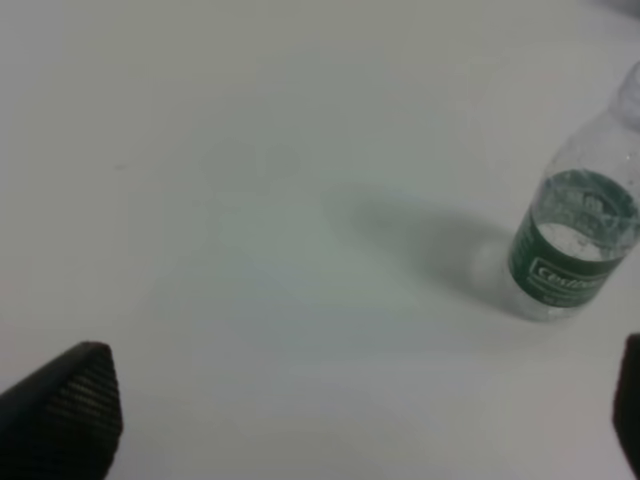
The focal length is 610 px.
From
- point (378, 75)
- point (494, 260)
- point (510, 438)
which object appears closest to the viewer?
point (510, 438)

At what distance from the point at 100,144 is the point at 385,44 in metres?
0.274

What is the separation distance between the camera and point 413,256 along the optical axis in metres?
0.425

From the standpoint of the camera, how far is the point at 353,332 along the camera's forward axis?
15.24 inches

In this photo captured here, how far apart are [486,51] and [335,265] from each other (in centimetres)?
28.0

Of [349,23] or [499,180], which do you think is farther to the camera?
[349,23]

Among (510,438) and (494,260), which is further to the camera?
(494,260)

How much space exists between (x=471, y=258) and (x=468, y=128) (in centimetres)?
13.4

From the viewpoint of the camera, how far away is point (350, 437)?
13.60 inches

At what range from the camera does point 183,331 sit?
390mm

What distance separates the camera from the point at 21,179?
1.557ft

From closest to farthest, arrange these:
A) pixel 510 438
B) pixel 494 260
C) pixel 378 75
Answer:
pixel 510 438 < pixel 494 260 < pixel 378 75

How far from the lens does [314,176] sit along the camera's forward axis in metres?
0.473

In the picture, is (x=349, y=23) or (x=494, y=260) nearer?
(x=494, y=260)

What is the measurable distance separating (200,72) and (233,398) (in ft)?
1.032

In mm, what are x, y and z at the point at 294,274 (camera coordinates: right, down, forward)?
(-17, 26, 417)

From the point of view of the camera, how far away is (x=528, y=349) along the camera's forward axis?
379mm

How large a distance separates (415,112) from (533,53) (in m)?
0.139

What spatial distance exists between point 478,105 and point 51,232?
0.355 metres

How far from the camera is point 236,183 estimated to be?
1.542 feet

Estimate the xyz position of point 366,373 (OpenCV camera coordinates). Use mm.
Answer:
(29, 83, 369)

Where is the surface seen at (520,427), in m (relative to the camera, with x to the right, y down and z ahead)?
(0.114, 0.109, 0.348)

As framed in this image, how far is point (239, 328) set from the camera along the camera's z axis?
1.282ft
